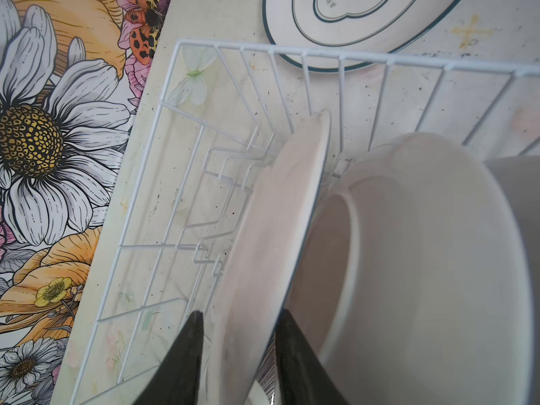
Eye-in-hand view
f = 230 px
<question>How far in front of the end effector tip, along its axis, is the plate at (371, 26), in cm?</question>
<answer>20.8 cm</answer>
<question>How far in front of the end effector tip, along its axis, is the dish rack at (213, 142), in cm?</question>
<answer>26.2 cm</answer>
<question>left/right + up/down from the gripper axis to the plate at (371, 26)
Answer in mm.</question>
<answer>133 mm to the right; 127 mm up</answer>
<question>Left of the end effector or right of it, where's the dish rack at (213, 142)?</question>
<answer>left</answer>
